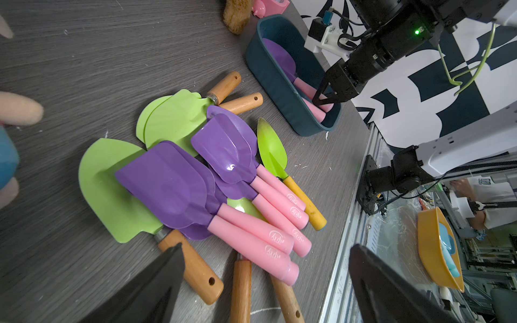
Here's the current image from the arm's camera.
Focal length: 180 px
(1) Across and up/down, how far is the dark blue storage box seen at (275,28) from where the TCP is pointing, in inches? No need to be exact.
Solution: Right: 1 inch, then up: 6 inches
(2) Please say distance from gripper finger tip until the yellow handle seen at (318,221). Give it in inches. No need to be exact.
Solution: 9 inches
(3) How much does the wrist need to advance for the fingertips to be even with the dark blue storage box seen at (275,28), in inches? No need to be exact.
Solution: 16 inches
